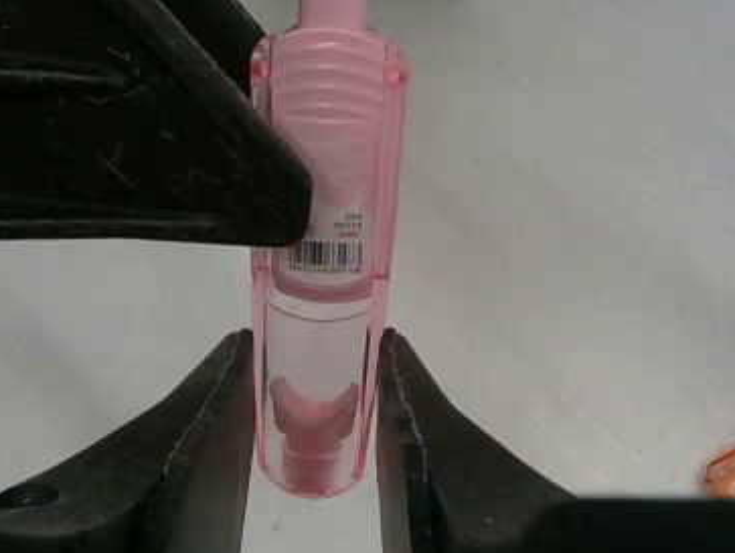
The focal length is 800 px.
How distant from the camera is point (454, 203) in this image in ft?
1.16

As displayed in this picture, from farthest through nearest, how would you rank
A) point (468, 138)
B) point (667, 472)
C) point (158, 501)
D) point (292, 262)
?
point (468, 138) > point (667, 472) > point (292, 262) > point (158, 501)

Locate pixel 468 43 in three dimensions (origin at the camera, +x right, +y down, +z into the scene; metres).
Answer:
(0.049, -0.113, 0.385)

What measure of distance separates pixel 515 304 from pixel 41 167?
243 millimetres

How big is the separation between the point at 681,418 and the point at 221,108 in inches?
9.77

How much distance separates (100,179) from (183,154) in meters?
0.01

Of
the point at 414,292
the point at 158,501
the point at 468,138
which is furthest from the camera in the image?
the point at 468,138

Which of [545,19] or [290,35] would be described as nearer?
[290,35]

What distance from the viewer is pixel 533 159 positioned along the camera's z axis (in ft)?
1.17

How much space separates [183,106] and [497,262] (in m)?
0.24

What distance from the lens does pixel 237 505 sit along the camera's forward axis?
118 millimetres

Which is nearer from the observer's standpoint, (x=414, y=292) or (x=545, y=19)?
(x=414, y=292)

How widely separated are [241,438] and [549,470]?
21.1 centimetres

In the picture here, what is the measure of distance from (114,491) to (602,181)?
0.998 ft

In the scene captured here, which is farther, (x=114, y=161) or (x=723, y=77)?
(x=723, y=77)

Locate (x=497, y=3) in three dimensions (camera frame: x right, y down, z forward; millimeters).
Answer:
(64, -135, 392)

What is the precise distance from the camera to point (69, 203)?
119mm

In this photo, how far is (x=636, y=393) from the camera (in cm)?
31.1

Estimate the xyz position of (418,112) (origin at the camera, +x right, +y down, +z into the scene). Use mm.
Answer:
(24, -78, 375)

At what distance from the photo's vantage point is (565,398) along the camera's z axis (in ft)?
1.03

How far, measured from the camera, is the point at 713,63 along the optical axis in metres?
0.36

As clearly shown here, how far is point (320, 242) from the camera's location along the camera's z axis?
5.33 inches

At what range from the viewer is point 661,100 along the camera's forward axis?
35.7cm
